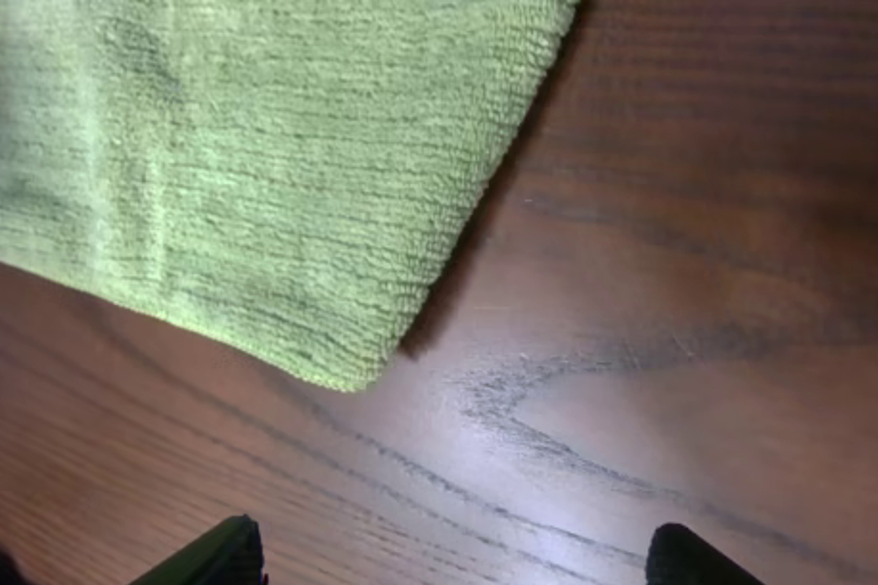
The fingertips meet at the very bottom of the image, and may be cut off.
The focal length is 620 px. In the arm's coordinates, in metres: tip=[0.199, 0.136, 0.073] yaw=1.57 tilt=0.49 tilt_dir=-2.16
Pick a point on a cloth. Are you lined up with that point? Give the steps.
Cloth: pixel (221, 156)
Spot straight below the gripper: (578, 424)
Gap right in the image: about -0.119 m
Gap up in the image: about 0.077 m
Image right, in the arm's axes = (cos(yaw), sin(yaw)) = (cos(1.57), sin(1.57)) = (0.001, 1.000)
Image up, in the arm's axes = (-sin(yaw), cos(yaw)) = (-1.000, 0.001)
Move = gap right * image right + gap up * image up = -0.119 * (0.001, 1.000) + 0.077 * (-1.000, 0.001) = (-0.077, -0.119) m
Goal = tip + move = (0.199, 0.136) + (-0.077, -0.119) = (0.122, 0.017) m
Length of the move = sqrt((-0.077)^2 + (-0.119)^2) = 0.142 m
Lined up (within 0.02 m)? 0.142 >= 0.02, so no
